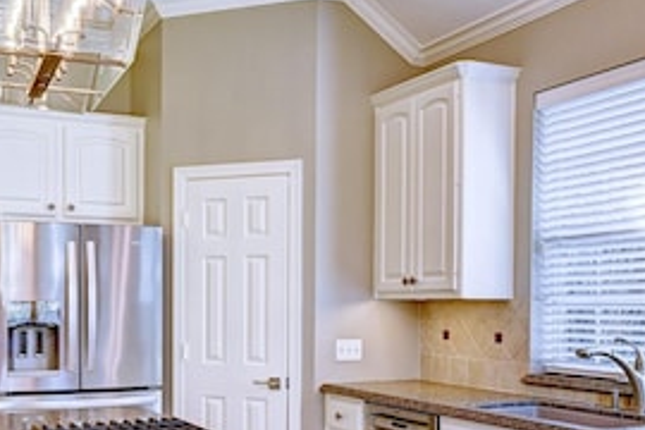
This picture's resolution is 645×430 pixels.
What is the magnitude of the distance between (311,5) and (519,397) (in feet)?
7.54

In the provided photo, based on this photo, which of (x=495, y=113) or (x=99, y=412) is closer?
(x=99, y=412)

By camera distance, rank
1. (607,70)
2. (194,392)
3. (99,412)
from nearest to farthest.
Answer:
(99,412) → (607,70) → (194,392)

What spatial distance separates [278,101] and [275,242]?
0.76 meters

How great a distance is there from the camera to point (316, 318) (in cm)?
443

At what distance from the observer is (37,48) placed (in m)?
2.08

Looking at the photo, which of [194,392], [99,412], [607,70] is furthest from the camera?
[194,392]

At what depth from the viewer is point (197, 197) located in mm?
4650

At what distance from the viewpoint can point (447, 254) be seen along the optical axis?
410 centimetres

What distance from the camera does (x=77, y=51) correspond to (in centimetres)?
218

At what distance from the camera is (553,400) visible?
12.5 ft

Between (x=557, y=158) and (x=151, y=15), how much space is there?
2.37 m

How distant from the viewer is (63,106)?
2.69 meters

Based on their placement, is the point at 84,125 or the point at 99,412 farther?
the point at 84,125

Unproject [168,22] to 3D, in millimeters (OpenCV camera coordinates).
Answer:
(-856, -1046, 4771)

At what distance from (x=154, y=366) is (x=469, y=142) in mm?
1968

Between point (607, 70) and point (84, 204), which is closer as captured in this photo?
point (607, 70)

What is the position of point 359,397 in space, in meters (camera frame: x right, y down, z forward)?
(0.18, 0.89, 4.08)

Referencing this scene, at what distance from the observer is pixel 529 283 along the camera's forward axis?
13.3 feet

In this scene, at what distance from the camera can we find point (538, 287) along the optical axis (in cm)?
406

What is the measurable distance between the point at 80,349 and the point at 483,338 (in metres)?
2.05

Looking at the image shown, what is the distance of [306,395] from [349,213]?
1.00 m

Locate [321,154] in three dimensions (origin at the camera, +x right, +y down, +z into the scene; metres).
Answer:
(-0.01, -0.31, 4.57)
